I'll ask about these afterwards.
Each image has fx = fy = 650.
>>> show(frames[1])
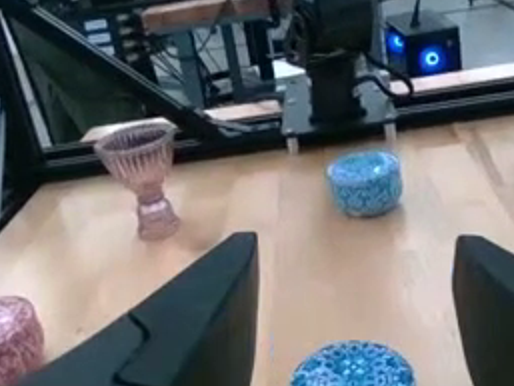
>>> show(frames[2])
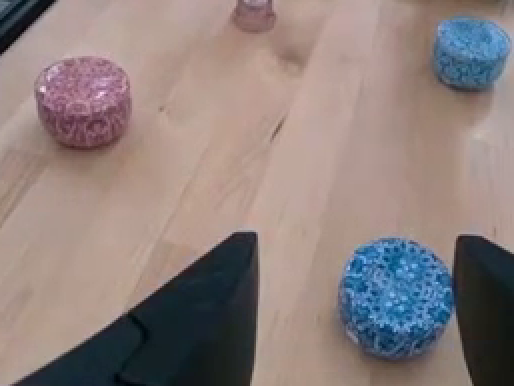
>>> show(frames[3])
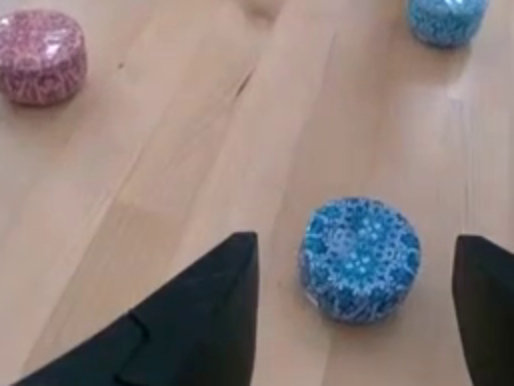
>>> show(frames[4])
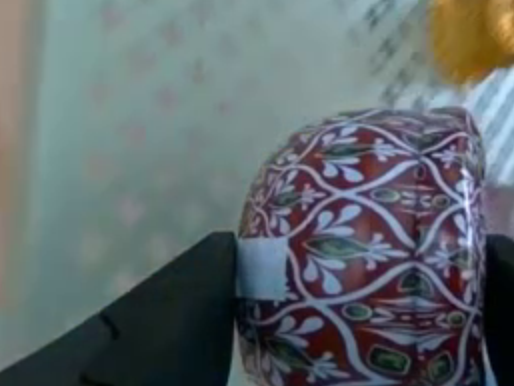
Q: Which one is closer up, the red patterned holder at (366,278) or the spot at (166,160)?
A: red patterned holder at (366,278)
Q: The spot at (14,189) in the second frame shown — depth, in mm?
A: 427
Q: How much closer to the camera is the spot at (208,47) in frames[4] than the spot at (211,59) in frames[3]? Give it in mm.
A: 152
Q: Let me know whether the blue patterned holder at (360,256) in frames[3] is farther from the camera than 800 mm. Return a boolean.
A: False
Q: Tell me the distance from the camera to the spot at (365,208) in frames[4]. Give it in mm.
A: 94
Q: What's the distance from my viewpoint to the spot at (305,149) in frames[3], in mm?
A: 423
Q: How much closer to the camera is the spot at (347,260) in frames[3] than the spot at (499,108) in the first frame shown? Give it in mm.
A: 368
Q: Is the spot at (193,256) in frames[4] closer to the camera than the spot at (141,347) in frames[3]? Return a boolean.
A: False
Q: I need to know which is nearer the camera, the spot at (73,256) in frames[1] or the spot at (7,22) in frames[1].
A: spot at (73,256) in frames[1]
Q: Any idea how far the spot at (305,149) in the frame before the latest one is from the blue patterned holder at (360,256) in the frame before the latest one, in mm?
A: 117
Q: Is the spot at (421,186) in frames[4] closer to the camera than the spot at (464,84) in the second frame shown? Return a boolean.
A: True
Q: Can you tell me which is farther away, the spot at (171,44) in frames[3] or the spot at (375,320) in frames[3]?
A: spot at (171,44) in frames[3]
